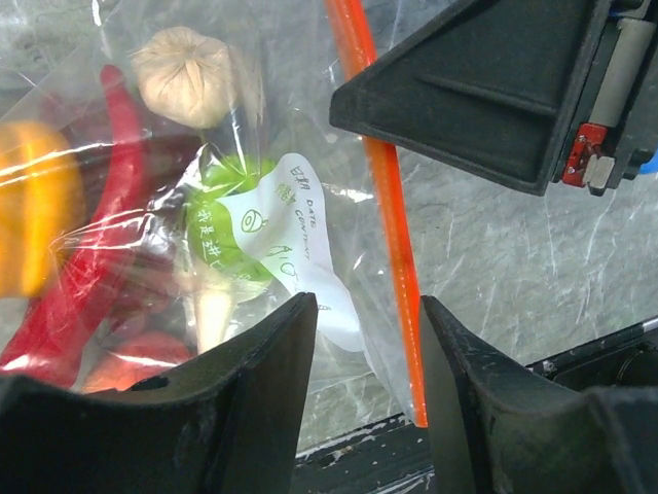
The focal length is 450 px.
To stop the pale garlic bulb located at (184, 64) from being pushed sideways into the orange-yellow bell pepper located at (14, 172), which side of the pale garlic bulb should a stopper go on, right or left, as the camera sees it?
=> left
If the pale garlic bulb slid a bit rightward in the camera's view, would the room between it and the gripper become larger or smaller?
=> smaller
Measuring in pixels up from the bottom edge of the photo, is the orange-yellow bell pepper located at (14, 172) at a lesser height than the pale garlic bulb?
=> yes
